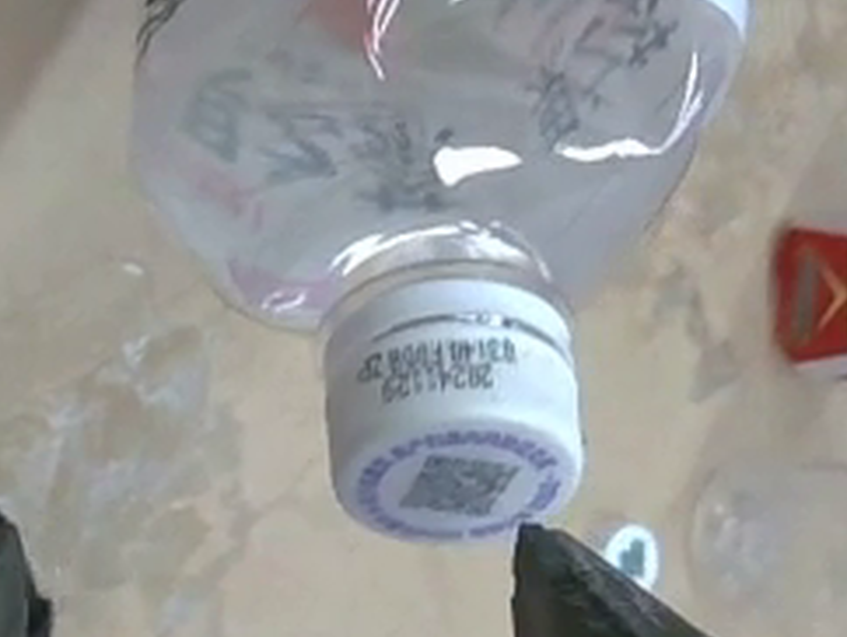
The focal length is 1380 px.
(1) which way does the bottle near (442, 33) move in the image to get to the cap near (449, 376), up or down?
a: down
b: up
Solution: a
(2) Is the cap near (449, 376) too wide for a 0.6 inches grip?
a: No
b: Yes
Solution: b
